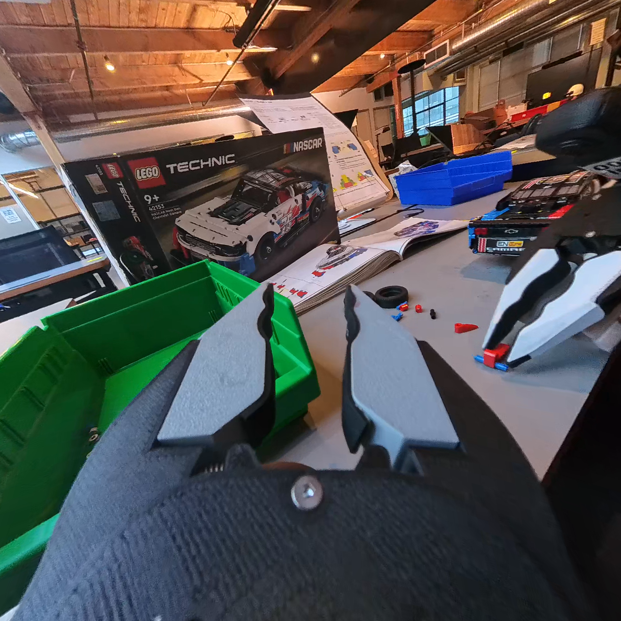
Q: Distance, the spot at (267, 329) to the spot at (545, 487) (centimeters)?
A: about 17.6 cm
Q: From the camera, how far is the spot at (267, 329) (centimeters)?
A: about 11.0 cm
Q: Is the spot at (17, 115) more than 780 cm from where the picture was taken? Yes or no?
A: no
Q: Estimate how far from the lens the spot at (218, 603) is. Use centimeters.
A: about 3.8 cm
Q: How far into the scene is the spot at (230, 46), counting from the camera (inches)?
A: about 185.4 in
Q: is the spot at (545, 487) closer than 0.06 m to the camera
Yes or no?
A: no
